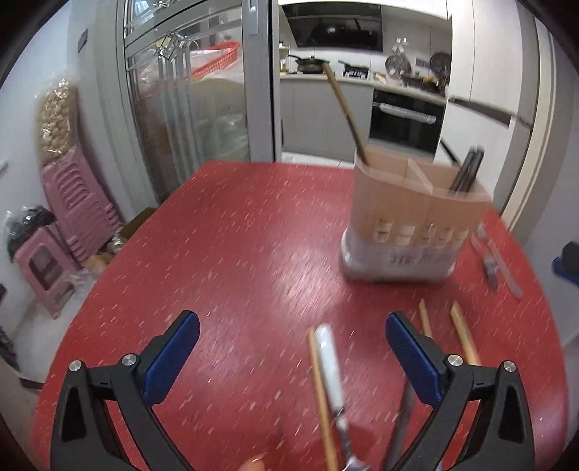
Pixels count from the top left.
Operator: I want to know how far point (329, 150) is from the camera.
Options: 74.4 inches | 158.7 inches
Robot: 74.4 inches
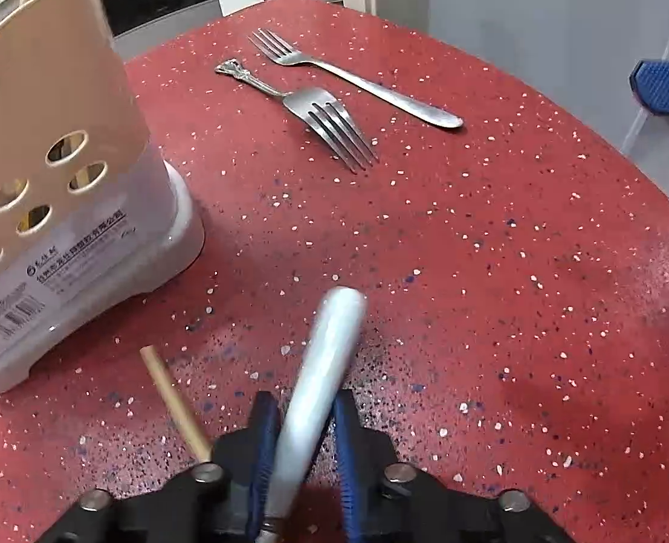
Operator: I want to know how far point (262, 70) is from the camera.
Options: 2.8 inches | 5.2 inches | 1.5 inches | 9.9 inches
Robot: 9.9 inches
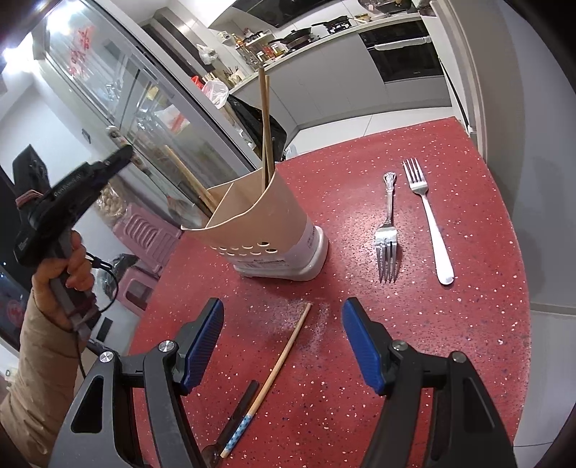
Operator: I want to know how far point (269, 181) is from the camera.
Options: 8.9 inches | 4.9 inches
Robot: 8.9 inches
